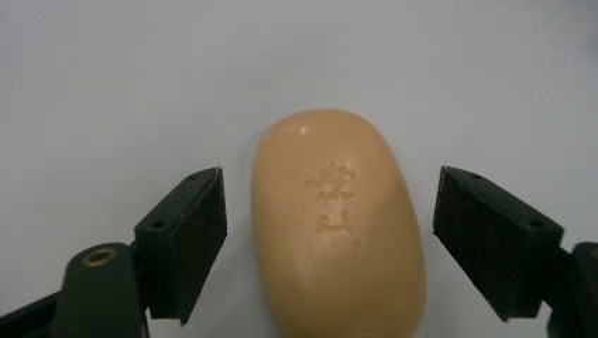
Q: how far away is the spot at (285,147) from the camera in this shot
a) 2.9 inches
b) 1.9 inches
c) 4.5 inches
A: c)
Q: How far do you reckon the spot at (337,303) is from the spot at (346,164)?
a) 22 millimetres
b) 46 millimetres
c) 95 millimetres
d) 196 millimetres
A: b)
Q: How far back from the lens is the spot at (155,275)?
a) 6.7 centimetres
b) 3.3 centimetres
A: a)
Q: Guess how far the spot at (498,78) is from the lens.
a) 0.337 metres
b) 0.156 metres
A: b)
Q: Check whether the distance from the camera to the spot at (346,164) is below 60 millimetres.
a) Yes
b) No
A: b)
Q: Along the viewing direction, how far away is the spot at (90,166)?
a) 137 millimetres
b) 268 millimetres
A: a)
